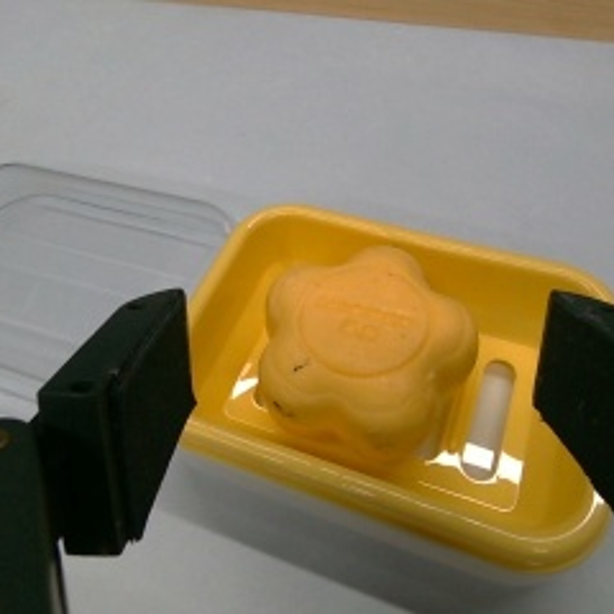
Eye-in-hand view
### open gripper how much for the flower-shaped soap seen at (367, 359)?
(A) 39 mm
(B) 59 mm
(B) 59 mm

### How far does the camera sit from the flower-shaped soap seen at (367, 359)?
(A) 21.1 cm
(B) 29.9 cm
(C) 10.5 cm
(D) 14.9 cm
(D) 14.9 cm

